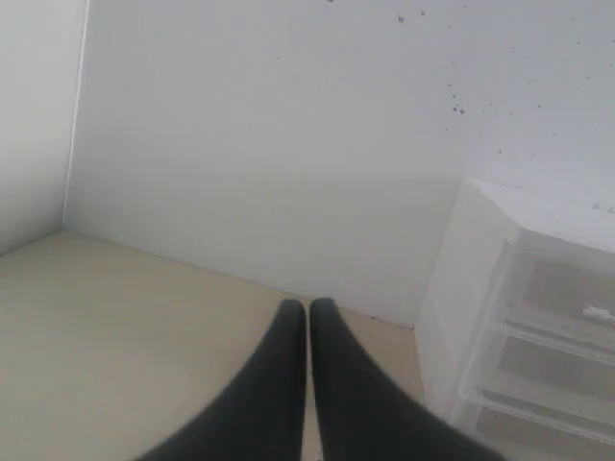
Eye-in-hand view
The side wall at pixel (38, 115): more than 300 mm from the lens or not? Yes.
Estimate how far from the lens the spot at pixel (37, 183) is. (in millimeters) 650 mm, roughly.
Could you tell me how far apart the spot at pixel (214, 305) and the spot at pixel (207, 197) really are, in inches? I'd say 6.2 in.
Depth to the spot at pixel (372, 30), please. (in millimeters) 584 mm from the camera.
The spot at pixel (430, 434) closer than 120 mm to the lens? Yes.
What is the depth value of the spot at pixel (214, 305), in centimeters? Approximately 62.2 cm.
